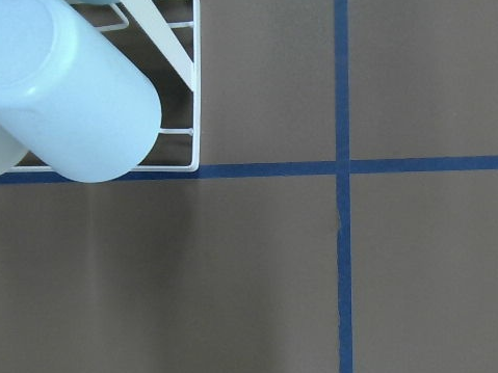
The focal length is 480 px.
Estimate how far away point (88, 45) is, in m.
0.210
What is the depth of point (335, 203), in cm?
34.6
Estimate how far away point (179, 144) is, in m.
0.353
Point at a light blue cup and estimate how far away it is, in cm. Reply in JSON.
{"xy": [31, 62], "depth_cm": 19.7}
